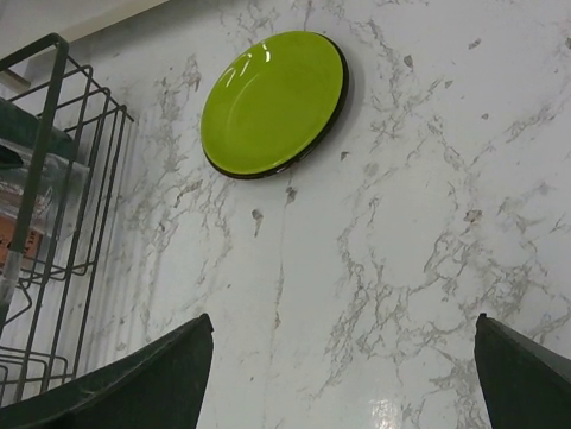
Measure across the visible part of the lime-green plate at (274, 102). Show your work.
Actual size ≈ 15.2 cm
Opposite edges: (217, 168), (328, 41)
Apparent size = √((328 − 217)² + (168 − 41)²) = 169 px
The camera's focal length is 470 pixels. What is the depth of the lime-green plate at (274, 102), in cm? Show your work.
Distance = focal length × actual size ÷ apparent size = 470 × 15.2 ÷ 169 = 42.3 cm
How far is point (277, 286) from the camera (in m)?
0.38
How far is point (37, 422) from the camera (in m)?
0.07
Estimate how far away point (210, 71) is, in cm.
51.4
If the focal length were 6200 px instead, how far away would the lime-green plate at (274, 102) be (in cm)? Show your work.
Distance = focal length × actual size ÷ apparent size = 6200 × 15.2 ÷ 169 = 557.6 cm
